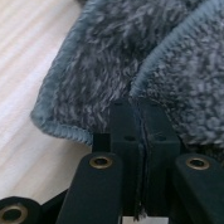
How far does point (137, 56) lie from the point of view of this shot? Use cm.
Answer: About 9.7 centimetres
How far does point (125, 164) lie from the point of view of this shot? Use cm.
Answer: About 7.5 centimetres
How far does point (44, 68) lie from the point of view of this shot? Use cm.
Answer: About 13.2 centimetres
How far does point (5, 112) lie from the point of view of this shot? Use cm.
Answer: About 12.2 centimetres
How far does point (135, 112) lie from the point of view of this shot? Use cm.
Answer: About 8.8 centimetres
